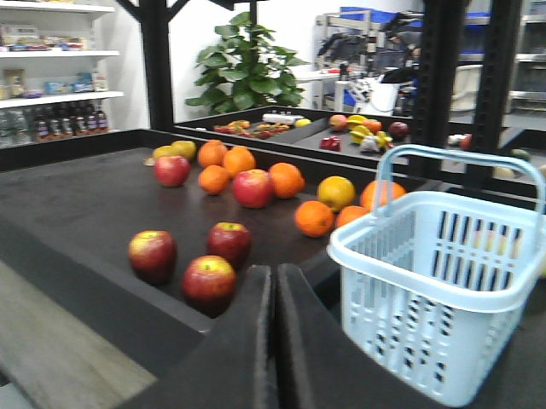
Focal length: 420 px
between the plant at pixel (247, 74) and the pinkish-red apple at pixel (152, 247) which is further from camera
the plant
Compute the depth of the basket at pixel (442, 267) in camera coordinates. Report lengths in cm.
It's roughly 65.7 cm from the lens.
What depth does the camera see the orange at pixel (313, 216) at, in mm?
Depth: 821 mm.
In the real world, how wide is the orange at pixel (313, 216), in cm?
Best guess: 7.6 cm.
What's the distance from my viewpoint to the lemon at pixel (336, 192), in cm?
Roughly 95.1 cm.
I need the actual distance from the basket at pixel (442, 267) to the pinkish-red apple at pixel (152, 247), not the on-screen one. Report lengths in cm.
About 44.9 cm.
